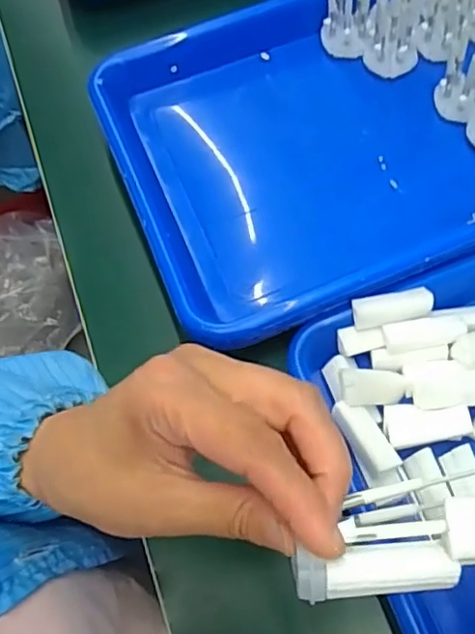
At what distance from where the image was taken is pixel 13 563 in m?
0.260

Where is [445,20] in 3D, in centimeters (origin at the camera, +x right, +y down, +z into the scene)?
(15.8, -21.7, 46.1)

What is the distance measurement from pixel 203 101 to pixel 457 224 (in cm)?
23.4

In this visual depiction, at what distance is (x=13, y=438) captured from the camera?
0.827 feet

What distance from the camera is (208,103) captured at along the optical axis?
19.65 inches

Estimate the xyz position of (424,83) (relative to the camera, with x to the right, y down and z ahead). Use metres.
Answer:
(0.141, -0.169, 0.454)

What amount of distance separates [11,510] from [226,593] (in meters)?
0.124

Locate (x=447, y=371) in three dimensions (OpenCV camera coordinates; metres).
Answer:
(0.124, 0.033, 0.342)

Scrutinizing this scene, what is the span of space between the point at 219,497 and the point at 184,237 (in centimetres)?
24.1

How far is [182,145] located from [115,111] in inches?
2.02

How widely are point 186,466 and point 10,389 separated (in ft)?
0.326

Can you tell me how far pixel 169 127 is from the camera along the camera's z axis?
49.4 cm

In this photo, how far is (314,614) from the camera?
313 mm

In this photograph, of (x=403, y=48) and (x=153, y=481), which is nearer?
(x=153, y=481)

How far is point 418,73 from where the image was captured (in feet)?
1.510

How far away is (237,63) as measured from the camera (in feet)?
1.614

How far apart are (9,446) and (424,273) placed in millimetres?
246

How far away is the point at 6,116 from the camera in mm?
953

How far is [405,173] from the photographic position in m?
0.418
